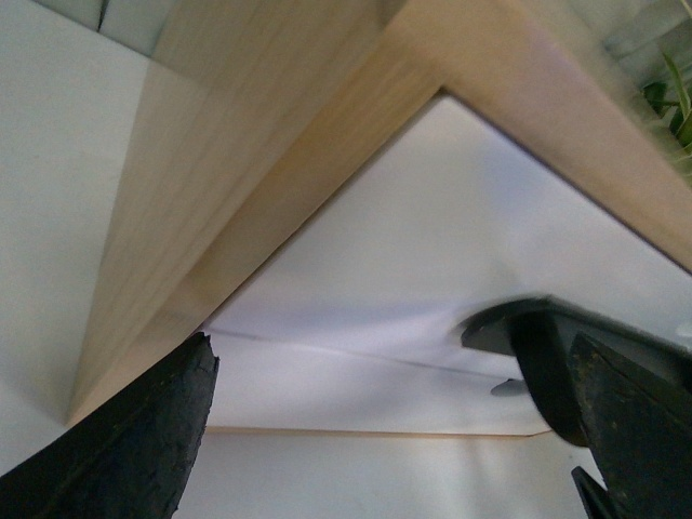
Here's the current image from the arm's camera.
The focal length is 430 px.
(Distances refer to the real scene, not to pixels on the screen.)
1. what is distance between the point at 112,455 and the point at 490,349
10 centimetres
2. Checking: how far is the point at 112,455 from my camera right now?
6 centimetres
3. What's the straight distance from the point at 115,465 over to the point at 676,399?
9 centimetres
4. Between the point at 18,94 and the point at 133,486, what's the distance?
26 centimetres
5. How much distance separates the camera from the point at 564,231?
9 centimetres
6. What's the depth to the point at 133,486?
7 centimetres
